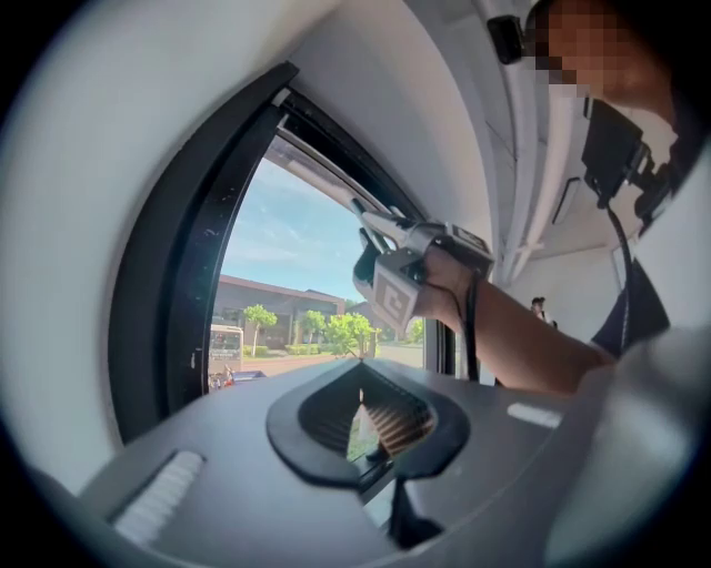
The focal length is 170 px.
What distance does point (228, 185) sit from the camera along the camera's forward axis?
0.146 meters

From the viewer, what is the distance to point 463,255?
177 mm

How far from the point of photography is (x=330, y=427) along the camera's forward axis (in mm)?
71

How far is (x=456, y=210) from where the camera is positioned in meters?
0.629

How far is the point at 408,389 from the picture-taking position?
0.070m

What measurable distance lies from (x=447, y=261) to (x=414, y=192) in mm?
516

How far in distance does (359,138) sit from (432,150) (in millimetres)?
216

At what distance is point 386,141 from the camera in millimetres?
388

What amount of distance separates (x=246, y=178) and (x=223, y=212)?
0.187ft

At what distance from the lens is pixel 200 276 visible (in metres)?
0.125

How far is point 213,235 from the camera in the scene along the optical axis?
13.5cm

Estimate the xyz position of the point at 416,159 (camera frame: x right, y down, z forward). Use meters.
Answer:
(0.177, -0.380, 0.433)

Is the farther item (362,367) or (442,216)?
(442,216)

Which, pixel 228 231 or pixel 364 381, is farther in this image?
pixel 228 231

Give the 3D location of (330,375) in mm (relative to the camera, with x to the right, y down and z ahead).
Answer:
(-15, 50, 84)

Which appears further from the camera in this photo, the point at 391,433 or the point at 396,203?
the point at 396,203

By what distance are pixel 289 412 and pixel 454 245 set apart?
20.7cm

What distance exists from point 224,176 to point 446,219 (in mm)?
799

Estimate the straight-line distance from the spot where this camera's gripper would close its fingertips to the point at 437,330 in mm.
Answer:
658

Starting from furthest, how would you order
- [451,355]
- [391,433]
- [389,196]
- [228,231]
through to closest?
[451,355]
[389,196]
[228,231]
[391,433]

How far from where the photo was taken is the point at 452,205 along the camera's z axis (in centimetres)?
60.8

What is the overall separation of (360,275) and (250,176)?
19.6cm

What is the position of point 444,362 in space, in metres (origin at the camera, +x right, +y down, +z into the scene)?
(0.366, 0.336, 0.628)

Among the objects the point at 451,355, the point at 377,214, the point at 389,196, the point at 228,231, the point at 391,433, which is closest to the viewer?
the point at 391,433

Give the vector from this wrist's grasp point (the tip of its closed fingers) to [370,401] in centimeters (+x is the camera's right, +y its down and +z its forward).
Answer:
(0.0, 2.3, -1.4)

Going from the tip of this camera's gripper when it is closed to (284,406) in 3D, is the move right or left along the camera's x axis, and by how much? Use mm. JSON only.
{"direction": "left", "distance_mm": 37}

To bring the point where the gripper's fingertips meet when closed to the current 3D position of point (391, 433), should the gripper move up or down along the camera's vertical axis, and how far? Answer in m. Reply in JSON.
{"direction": "down", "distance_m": 0.035}
